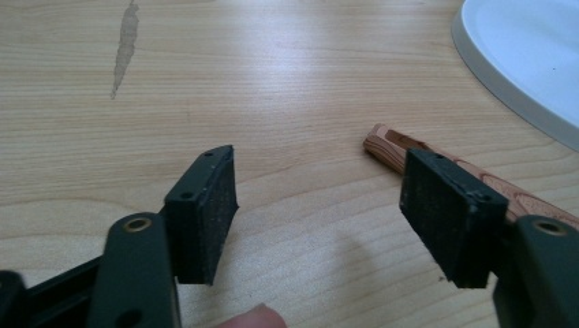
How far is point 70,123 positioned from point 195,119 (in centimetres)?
5.5

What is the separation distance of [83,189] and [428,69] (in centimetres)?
20.5

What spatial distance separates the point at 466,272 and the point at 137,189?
0.381ft

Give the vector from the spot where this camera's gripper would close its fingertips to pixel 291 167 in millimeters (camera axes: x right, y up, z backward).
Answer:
(-9, 0, -24)

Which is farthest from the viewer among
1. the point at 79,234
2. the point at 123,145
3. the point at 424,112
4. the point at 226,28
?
the point at 226,28

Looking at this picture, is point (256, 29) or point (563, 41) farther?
point (563, 41)

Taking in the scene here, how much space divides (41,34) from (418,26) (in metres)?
0.249

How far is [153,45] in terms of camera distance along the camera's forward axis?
171 mm

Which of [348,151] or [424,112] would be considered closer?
[348,151]

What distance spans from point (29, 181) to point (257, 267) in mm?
96

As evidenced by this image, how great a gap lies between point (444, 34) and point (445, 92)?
72 mm

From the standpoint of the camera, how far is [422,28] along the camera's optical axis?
227 mm

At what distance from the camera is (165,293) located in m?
0.048

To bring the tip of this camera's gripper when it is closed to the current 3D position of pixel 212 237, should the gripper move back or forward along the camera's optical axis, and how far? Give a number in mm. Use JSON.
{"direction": "back", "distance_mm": 38}

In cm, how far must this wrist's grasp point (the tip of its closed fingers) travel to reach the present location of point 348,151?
4.0

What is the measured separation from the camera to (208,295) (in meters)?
0.101

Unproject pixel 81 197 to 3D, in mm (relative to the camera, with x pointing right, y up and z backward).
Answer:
(-81, -13, -114)

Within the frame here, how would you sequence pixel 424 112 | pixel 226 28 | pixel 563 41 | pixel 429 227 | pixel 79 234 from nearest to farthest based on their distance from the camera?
pixel 429 227, pixel 79 234, pixel 424 112, pixel 226 28, pixel 563 41

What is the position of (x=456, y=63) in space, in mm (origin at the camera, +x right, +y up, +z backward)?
(117, 70, -206)

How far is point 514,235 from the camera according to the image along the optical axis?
0.210ft

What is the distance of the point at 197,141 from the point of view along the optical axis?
13.7 centimetres

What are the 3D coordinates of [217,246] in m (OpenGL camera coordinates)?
(-0.019, -0.022, -0.077)

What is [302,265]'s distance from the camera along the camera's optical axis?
0.111 metres

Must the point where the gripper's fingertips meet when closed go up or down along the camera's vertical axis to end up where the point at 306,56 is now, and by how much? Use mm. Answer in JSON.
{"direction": "up", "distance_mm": 69}

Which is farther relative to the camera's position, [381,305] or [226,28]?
[226,28]

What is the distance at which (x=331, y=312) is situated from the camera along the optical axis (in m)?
0.103

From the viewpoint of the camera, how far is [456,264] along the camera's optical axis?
71 millimetres
